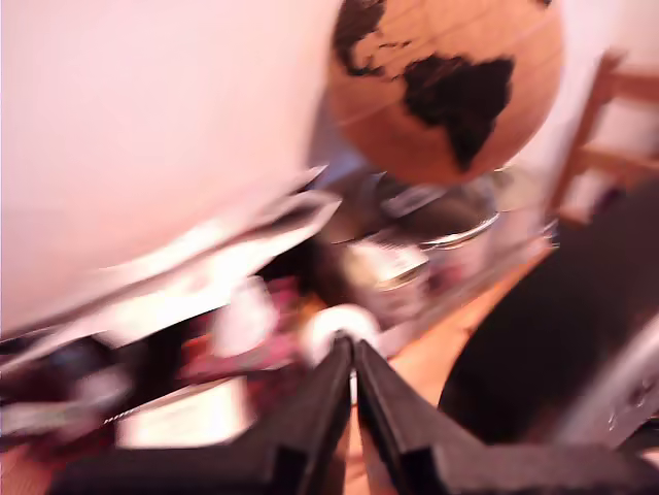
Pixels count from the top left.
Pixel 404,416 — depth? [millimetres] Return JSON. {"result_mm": 88}
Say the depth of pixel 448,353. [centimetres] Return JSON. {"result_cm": 59.3}
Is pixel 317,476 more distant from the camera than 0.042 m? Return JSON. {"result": true}
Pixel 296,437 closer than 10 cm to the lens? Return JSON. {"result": true}
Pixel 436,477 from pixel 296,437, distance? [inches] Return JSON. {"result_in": 1.4}
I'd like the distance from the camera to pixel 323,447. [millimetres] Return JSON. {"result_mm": 86}
